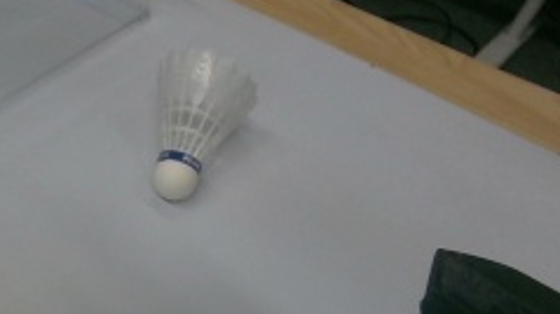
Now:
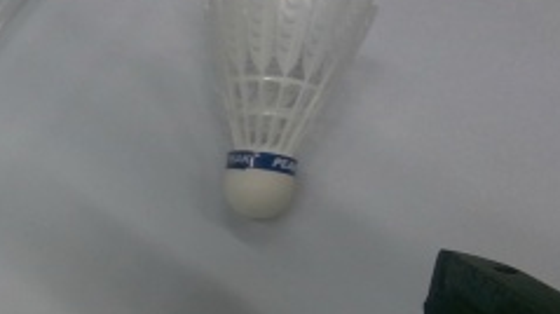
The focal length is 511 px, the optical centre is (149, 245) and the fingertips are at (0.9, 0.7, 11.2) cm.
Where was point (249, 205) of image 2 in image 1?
[167, 187]
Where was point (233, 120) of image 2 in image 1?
[163, 137]
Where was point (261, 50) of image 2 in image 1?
[182, 91]
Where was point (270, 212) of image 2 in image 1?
[180, 195]
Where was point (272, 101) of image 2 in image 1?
[186, 122]
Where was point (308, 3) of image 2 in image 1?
[209, 68]
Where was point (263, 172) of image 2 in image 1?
[178, 163]
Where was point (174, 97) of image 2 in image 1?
[133, 132]
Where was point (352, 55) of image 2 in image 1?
[242, 115]
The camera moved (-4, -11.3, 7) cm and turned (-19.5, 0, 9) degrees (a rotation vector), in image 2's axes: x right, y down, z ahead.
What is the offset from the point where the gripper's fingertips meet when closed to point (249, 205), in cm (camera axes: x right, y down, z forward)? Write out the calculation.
Match in image 1: (167, 187)
Lens distortion: small
Corrected for the turn = (167, 187) rotated by (19.5, 0, -9) degrees = (144, -6)
Disparity in y = -6 - 205 = -211 px
Pixels from centre = -6 - 245 = -251 px
Depth = (focal length * move down - pixels from centre * move ahead) / disparity = (511 * (-11.3) - (-251) * 7) / (-211) = (-5774.3 - (-1757)) / (-211) = -4017.3 / (-211) = 19.0 cm
Right of the camera = (x - centre x) * depth / focal length = (249 - 149) * 19.0 / 511 = 3.7 cm
Down from the camera = (y - centre y) * depth / focal length = (205 - 245) * 19.0 / 511 = -1.5 cm
From the fingertips = (right, down, depth) - fingertips = (3.7, -1.5, 19.0) - (0.9, 0.7, 11.2) = (2.8, -2.2, 7.8) cm
Between the fingers? no
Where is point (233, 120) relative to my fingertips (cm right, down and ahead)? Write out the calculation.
Match in image 1: (163, 137)
Lens distortion: small
Corrected for the turn = (163, 137) rotated by (19.5, 0, -9) degrees = (130, -68)
Disparity in y = -68 - 120 = -188 px
Pixels from centre = -68 - 245 = -313 px
Depth = (focal length * move down - pixels from centre * move ahead) / disparity = (511 * (-11.3) - (-313) * 7) / (-188) = (-5774.3 - (-2191)) / (-188) = -3583.3 / (-188) = 19.1 cm
Right of the camera = (x - centre x) * depth / focal length = (233 - 149) * 19.1 / 511 = 3.1 cm
Down from the camera = (y - centre y) * depth / focal length = (120 - 245) * 19.1 / 511 = -4.7 cm
From the fingertips = (right, down, depth) - fingertips = (3.1, -4.7, 19.1) - (0.9, 0.7, 11.2) = (2.2, -5.4, 7.9) cm
Between the fingers? no
